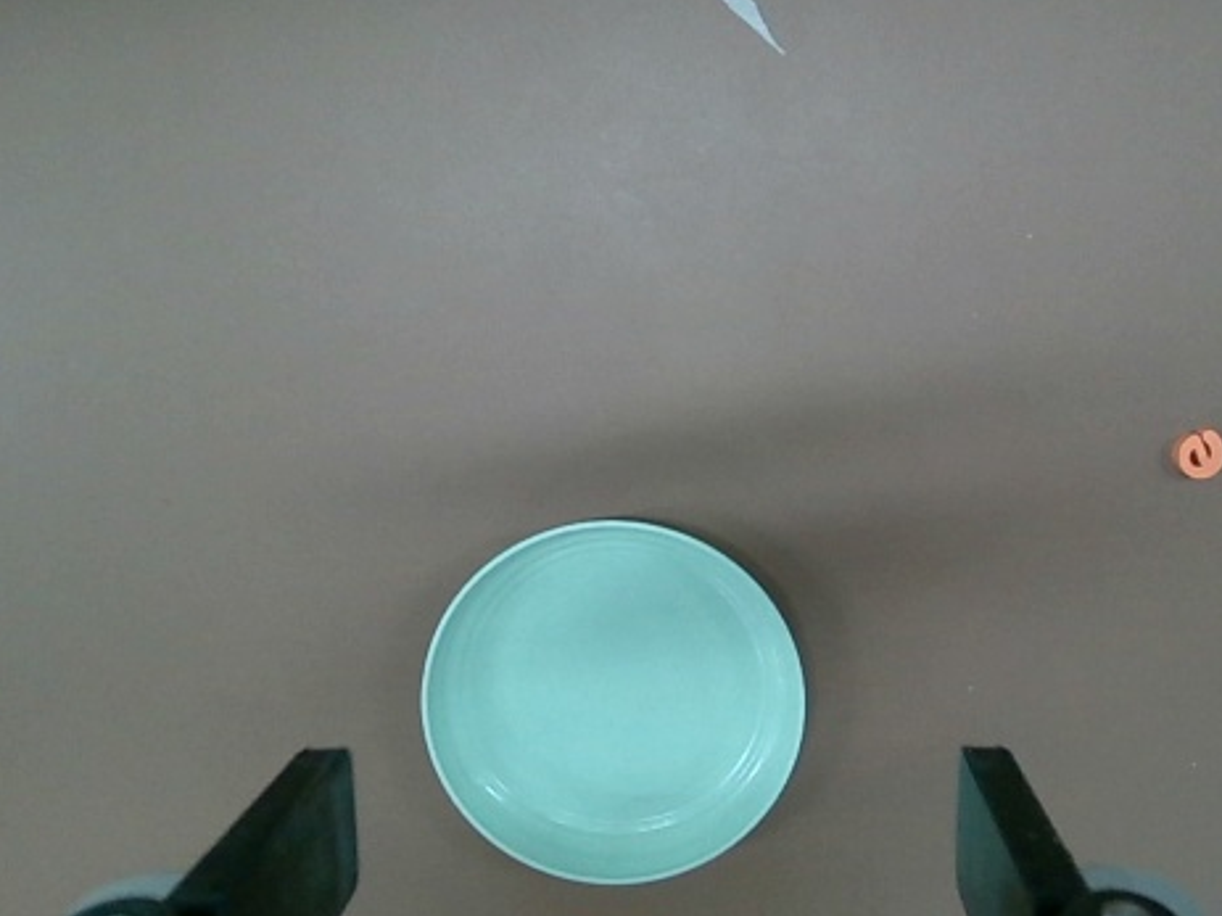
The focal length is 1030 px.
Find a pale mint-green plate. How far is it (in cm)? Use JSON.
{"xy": [613, 677], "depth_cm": 54.7}
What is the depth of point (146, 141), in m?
0.515
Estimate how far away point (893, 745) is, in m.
0.560
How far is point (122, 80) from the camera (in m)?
0.511
